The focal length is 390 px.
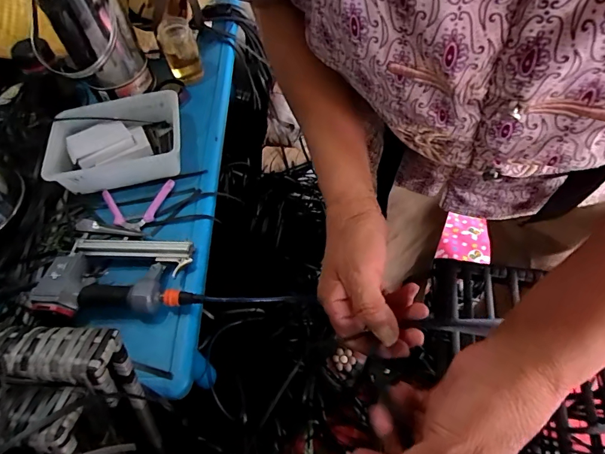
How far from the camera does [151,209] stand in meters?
0.76

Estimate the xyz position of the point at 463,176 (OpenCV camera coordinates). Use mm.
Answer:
(146, -46, 367)

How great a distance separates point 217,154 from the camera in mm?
858

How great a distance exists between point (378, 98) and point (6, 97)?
1109 mm

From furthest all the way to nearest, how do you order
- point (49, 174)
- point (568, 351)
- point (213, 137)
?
point (213, 137) > point (49, 174) > point (568, 351)

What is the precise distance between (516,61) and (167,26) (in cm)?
92.3

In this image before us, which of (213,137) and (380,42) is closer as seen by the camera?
(380,42)

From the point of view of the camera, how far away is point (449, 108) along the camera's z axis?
0.21m

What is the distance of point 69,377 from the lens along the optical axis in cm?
45.2

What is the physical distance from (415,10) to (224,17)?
1.06 metres

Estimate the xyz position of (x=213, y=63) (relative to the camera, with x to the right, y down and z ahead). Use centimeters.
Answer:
(-23.0, -41.8, 99.9)

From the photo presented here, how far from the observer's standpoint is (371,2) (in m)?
0.18

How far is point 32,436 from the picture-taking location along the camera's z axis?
0.41 meters

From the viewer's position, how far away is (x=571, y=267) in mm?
274

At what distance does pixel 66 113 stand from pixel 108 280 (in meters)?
0.42

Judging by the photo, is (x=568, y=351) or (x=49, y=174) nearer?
(x=568, y=351)

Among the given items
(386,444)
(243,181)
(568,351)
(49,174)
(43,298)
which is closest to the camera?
(568,351)

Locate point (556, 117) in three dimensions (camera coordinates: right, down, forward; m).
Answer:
(0.117, -0.051, 0.188)

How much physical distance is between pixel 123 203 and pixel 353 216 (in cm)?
61.3

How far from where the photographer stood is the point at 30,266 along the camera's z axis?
70.8cm

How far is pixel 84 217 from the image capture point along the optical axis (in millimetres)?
766

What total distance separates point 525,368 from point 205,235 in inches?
23.36

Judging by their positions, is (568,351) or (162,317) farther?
(162,317)
